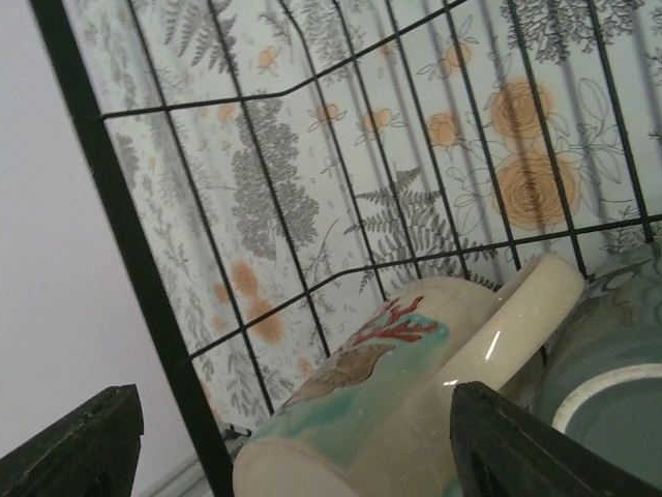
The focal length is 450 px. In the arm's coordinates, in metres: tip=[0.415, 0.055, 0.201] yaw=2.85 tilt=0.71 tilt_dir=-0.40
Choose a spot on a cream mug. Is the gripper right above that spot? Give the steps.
Cream mug: pixel (353, 440)
Where the gripper would land: (537, 209)
Offset right in the image ≈ -0.009 m
Offset up in the image ≈ -0.041 m
Image right, in the arm's axes = (cos(yaw), sin(yaw)) = (cos(2.85), sin(2.85)) = (-0.958, 0.287)
Image up, in the arm's axes = (-sin(yaw), cos(yaw)) = (-0.287, -0.958)
Move = offset right · image right + offset up · image up = -0.009 · (-0.958, 0.287) + (-0.041) · (-0.287, -0.958) = (0.020, 0.037) m
New position = tip + move = (0.415, 0.055) + (0.020, 0.037) = (0.435, 0.092) m
Distance to move = √(0.020² + 0.037²) = 0.042 m
Lined up (within 0.02 m)? 0.042 ≥ 0.02, so no
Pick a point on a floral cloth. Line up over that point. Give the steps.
Floral cloth: pixel (328, 139)
Where the gripper would land: (537, 209)
Offset right in the image ≈ -0.131 m
Offset up in the image ≈ 0.026 m
Image right, in the arm's axes = (cos(yaw), sin(yaw)) = (cos(2.85), sin(2.85)) = (-0.958, 0.287)
Image up, in the arm's axes = (-sin(yaw), cos(yaw)) = (-0.287, -0.958)
Move = offset right · image right + offset up · image up = -0.131 · (-0.958, 0.287) + 0.026 · (-0.287, -0.958) = (0.118, -0.063) m
New position = tip + move = (0.415, 0.055) + (0.118, -0.063) = (0.533, -0.008) m
Distance to move = √(0.118² + (-0.063)²) = 0.134 m
Already lined up (within 0.02 m)? 0.134 ≥ 0.02, so no
